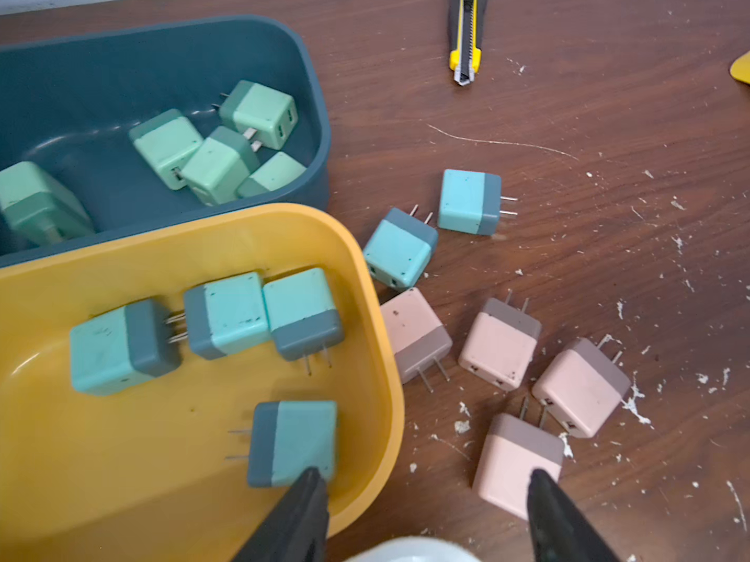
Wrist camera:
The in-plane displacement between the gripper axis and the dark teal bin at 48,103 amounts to 28.1 centimetres to the left and 7.7 centimetres up.
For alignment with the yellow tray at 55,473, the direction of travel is left.
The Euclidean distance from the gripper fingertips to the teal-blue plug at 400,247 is 16.5 centimetres.
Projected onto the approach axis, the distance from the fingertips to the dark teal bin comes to 23.1 centimetres.
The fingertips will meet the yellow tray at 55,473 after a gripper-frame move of 20.6 centimetres to the left, 9.4 centimetres down and 6.7 centimetres forward.
